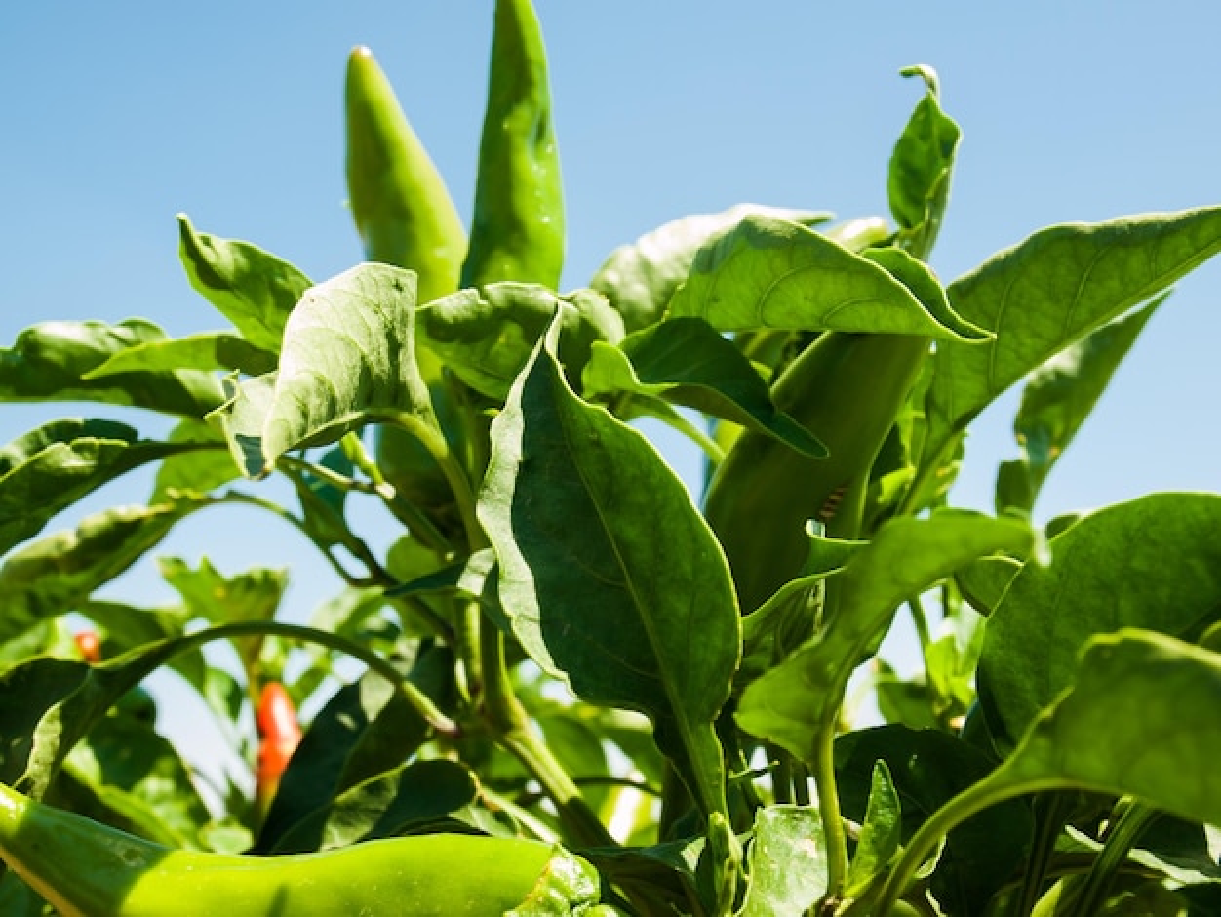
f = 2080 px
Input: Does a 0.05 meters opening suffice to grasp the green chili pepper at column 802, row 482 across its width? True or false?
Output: True.
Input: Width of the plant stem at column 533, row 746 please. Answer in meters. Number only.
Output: 0.009
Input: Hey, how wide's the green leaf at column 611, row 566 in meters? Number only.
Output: 0.051
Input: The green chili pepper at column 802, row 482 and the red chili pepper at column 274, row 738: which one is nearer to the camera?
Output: green chili pepper
